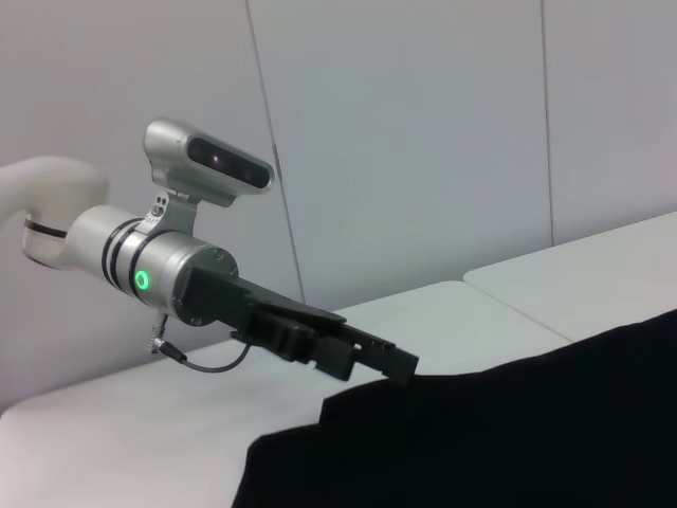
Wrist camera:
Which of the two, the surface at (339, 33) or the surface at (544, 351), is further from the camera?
The surface at (339, 33).
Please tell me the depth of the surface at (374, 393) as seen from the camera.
62.7 centimeters.
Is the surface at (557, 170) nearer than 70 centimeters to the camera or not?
No.
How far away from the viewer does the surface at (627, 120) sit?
94.8 centimeters.
